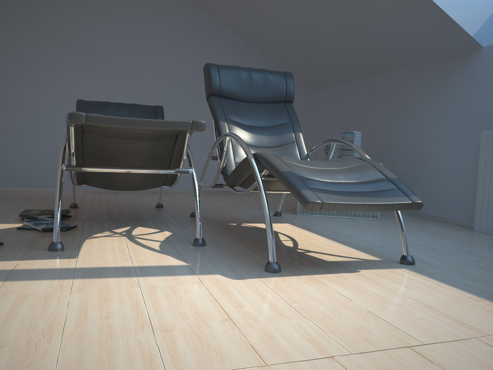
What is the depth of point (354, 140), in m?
3.991
